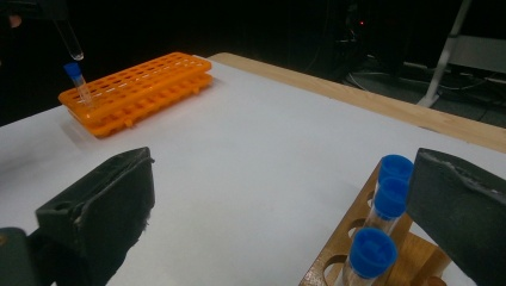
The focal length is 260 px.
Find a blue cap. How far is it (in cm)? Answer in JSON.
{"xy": [372, 253], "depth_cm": 10.4}
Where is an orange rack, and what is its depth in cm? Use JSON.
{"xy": [136, 92], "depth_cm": 41.5}
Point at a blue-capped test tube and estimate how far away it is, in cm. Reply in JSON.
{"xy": [73, 69], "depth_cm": 33.9}
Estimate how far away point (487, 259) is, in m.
0.061
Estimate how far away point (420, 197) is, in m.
0.079
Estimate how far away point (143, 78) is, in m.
0.459
